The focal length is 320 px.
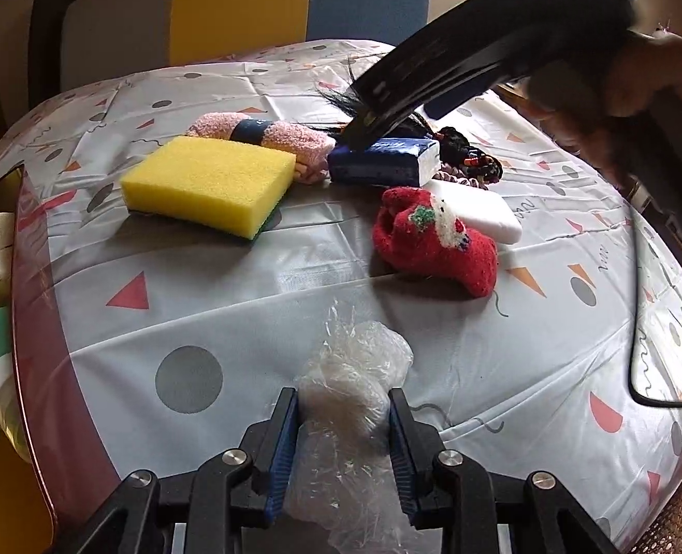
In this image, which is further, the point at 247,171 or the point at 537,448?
the point at 247,171

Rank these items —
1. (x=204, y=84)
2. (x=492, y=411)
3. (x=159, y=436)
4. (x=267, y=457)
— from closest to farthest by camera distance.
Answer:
(x=267, y=457), (x=159, y=436), (x=492, y=411), (x=204, y=84)

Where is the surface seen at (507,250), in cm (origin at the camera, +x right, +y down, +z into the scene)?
(13.0, -2.3, 22.6)

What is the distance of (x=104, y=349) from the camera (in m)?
0.12

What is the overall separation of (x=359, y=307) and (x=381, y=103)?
0.10 metres

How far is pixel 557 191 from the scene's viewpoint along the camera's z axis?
34.2 cm

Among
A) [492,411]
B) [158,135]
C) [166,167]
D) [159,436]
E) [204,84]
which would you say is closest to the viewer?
[159,436]

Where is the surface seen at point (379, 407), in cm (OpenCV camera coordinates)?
(1.3, 4.4, 10.1)

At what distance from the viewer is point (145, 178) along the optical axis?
0.550 feet

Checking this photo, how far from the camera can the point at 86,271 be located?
150 mm

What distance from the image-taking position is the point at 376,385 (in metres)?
0.11

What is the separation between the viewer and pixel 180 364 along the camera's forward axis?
4.94 inches

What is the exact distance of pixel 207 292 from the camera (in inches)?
6.09

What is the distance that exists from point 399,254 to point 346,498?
0.12 metres

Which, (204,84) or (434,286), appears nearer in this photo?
(434,286)

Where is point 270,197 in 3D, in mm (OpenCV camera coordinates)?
(-42, -49, 184)

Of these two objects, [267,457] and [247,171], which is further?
[247,171]

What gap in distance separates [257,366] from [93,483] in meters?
0.09

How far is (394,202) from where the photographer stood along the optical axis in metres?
0.18

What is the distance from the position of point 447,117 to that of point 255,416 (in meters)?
0.47

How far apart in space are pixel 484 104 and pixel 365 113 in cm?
44.0

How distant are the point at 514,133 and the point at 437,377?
47.3 cm

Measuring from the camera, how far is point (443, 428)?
12.4 centimetres
